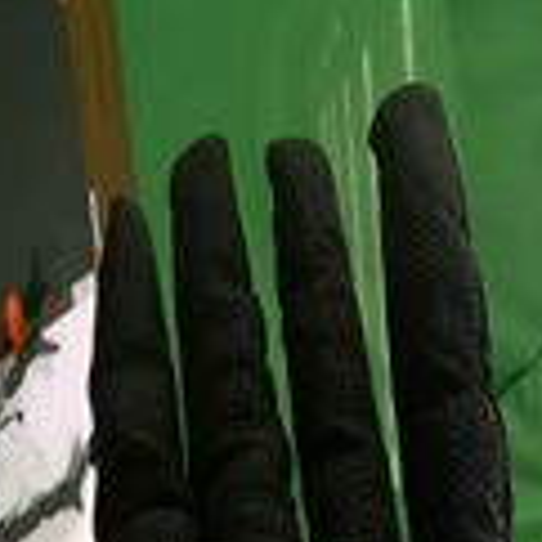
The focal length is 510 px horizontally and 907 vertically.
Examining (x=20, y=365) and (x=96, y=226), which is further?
(x=96, y=226)

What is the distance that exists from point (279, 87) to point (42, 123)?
105.1 cm

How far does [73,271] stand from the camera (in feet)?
1.169

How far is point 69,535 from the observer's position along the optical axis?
0.303 meters

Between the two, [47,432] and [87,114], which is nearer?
[47,432]

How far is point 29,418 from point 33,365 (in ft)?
0.060

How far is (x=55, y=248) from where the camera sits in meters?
0.334

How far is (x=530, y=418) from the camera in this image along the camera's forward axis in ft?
4.841

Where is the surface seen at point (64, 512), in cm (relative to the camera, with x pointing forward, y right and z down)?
(30.3, -12.2, 8.1)

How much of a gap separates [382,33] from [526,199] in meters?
0.516

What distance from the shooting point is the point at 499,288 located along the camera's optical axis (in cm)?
144.9

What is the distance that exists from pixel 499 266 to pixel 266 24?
77.1 centimetres

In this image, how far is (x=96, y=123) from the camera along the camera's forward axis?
43.7cm

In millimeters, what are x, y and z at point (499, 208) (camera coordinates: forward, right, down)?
(1446, 667, -103)

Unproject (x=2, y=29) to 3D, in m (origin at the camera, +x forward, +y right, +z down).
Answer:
(0.302, -0.151, -0.076)

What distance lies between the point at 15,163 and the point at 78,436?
0.102m

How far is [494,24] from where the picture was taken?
1.433 metres

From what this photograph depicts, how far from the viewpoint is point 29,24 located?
33.5cm

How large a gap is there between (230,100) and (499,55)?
0.767 meters

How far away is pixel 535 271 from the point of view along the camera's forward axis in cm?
144.7
